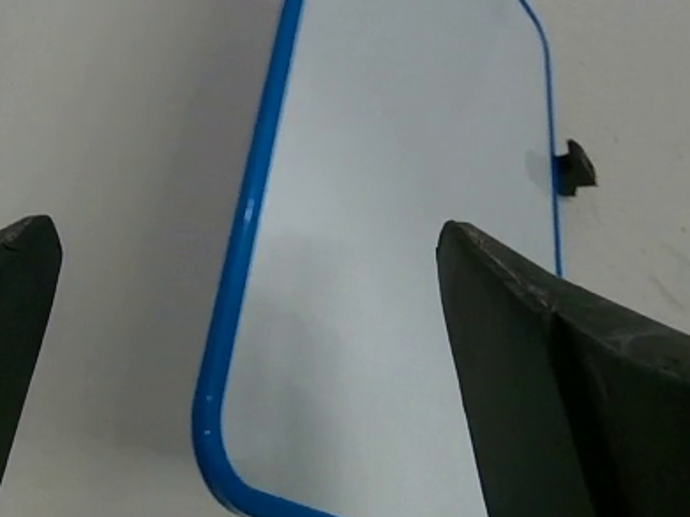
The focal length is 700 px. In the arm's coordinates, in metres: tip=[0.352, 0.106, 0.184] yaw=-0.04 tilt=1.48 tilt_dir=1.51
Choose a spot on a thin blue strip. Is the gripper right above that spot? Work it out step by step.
Thin blue strip: pixel (230, 487)
Where the gripper would land: (231, 271)
Offset right in the picture ≈ 0.003 m
Offset up in the picture ≈ -0.047 m
Picture right, in the arm's axes = (cos(yaw), sin(yaw)) = (cos(-0.04), sin(-0.04)) = (0.999, -0.040)
Picture up, in the arm's axes = (-sin(yaw), cos(yaw)) = (0.040, 0.999)
Move = offset right · picture right + offset up · picture up = 0.003 · (0.999, -0.040) + (-0.047) · (0.040, 0.999) = (0.001, -0.047) m
Goal = tip + move = (0.352, 0.106) + (0.001, -0.047) = (0.353, 0.059) m
Distance to move = √(0.001² + (-0.047)²) = 0.047 m
Lined up (within 0.02 m)? 0.047 ≥ 0.02, so no
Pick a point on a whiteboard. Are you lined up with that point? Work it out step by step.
Whiteboard: pixel (406, 108)
Where the gripper would land: (231, 271)
Offset right in the picture ≈ 0.067 m
Offset up in the picture ≈ 0.087 m
Picture right, in the arm's axes = (cos(yaw), sin(yaw)) = (cos(-0.04), sin(-0.04)) = (0.999, -0.040)
Picture up, in the arm's axes = (-sin(yaw), cos(yaw)) = (0.040, 0.999)
Move = offset right · picture right + offset up · picture up = 0.067 · (0.999, -0.040) + 0.087 · (0.040, 0.999) = (0.070, 0.084) m
Goal = tip + move = (0.352, 0.106) + (0.070, 0.084) = (0.422, 0.190) m
Distance to move = √(0.070² + 0.084²) = 0.109 m
Lined up (within 0.02 m)? 0.109 ≥ 0.02, so no
